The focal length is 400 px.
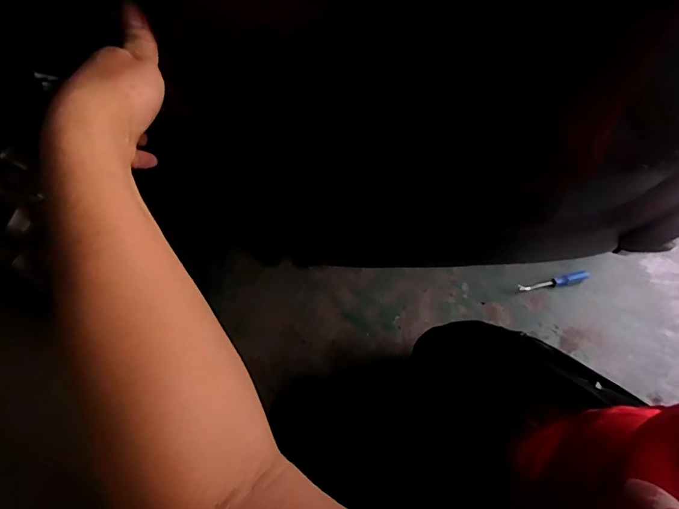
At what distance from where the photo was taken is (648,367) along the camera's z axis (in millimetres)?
906

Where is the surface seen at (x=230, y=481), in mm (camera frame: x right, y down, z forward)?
(-50, 105, 186)

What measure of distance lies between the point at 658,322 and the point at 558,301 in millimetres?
237

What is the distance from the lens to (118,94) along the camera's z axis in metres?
0.25

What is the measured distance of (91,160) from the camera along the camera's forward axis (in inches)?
8.86

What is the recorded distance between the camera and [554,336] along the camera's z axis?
953 mm

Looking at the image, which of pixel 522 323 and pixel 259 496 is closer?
pixel 259 496

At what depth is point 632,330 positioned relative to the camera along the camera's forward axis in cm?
97.2

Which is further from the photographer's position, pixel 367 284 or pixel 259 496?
pixel 367 284

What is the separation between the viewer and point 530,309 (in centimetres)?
99.7

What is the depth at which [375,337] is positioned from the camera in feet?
3.07

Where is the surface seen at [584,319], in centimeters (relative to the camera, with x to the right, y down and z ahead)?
(60.2, 15.9, 99.1)

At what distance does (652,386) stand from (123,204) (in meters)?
1.08

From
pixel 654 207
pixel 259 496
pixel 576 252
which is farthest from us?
pixel 576 252

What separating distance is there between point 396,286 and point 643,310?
2.038 feet

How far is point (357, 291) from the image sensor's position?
1.02 metres

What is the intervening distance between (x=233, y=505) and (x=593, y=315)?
3.484 feet

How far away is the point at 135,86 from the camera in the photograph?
25.5 cm

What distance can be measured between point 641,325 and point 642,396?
19.9 cm

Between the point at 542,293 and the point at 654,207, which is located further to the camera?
the point at 542,293

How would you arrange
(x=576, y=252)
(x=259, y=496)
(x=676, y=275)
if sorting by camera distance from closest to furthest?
(x=259, y=496) → (x=576, y=252) → (x=676, y=275)

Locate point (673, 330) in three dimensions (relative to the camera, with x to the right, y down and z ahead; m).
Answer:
(0.806, 0.183, 0.974)

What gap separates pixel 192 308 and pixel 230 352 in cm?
3.6
